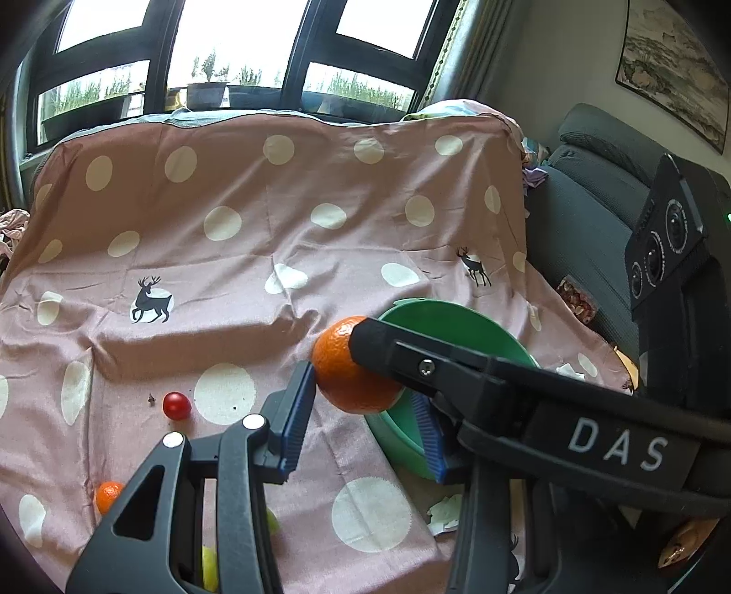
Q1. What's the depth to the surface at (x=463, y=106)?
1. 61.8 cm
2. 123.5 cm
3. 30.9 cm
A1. 1. 61.8 cm

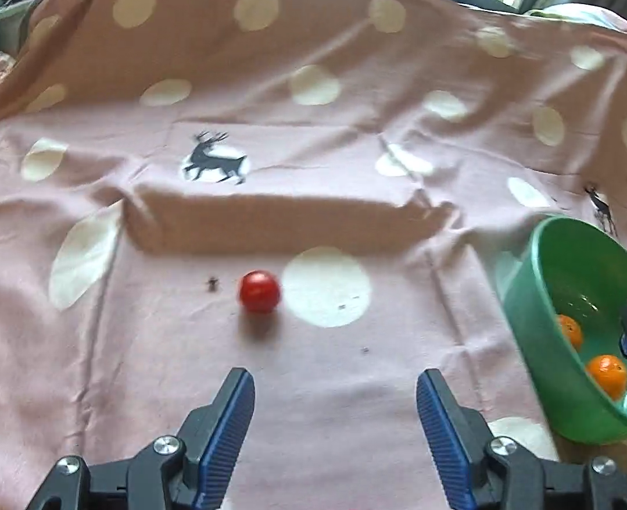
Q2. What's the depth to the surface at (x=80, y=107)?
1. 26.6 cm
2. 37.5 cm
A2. 2. 37.5 cm

